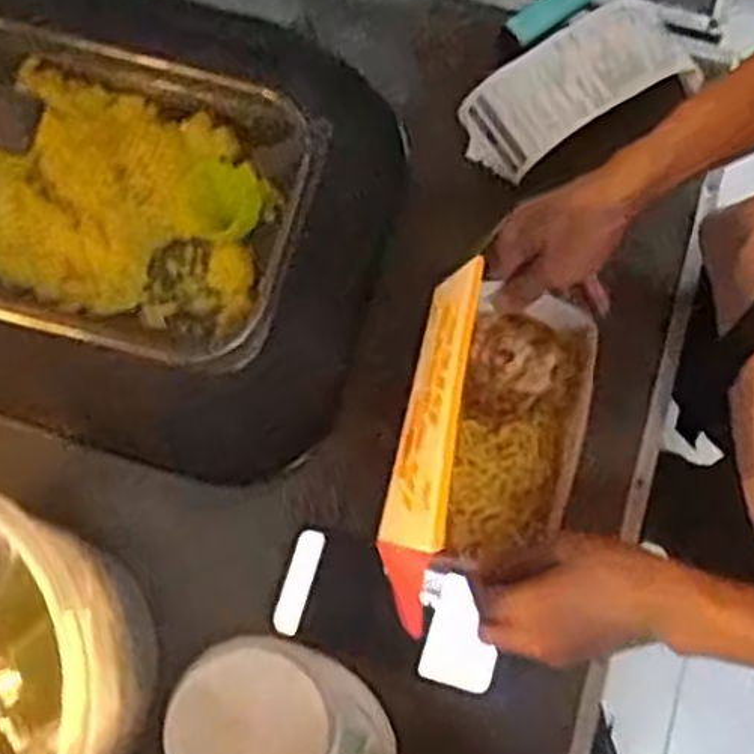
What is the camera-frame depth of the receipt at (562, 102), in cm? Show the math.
Edges: (465, 155), (666, 27)
Actual size parallel to the image plane ≈ 18.3 cm
Size in the image = sqrt((666 - 465)^2 + (155 - 27)^2) = 238 px
Focal length ≈ 990 px
Distance from the camera = focal length * actual size / size in the image = 990 * 18.3 / 238 = 76.1 cm
